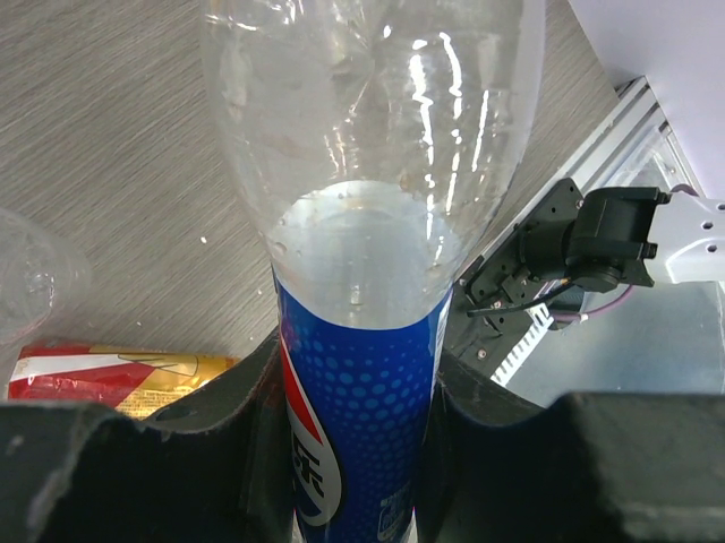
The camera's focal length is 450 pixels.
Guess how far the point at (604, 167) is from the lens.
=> Close to 559 mm.
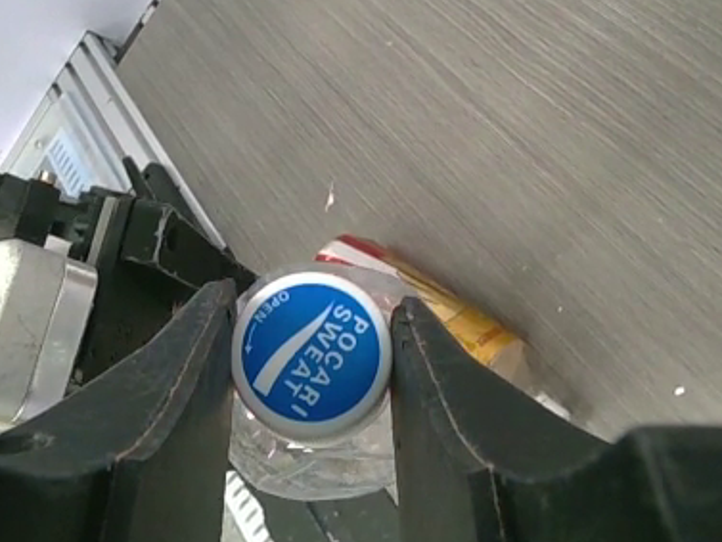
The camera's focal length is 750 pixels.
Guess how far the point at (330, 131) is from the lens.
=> Close to 583 mm.
